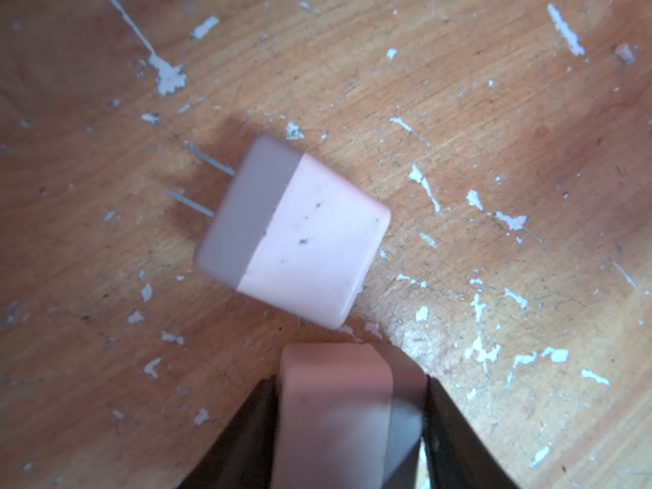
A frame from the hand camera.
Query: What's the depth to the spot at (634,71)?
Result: The spot at (634,71) appears at a camera distance of 12.6 cm.
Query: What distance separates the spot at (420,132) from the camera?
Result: The distance between the lens and the spot at (420,132) is 10.9 cm.
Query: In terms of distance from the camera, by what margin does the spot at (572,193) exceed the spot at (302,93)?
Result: The depth gap between the spot at (302,93) and the farther spot at (572,193) is 2.2 cm.
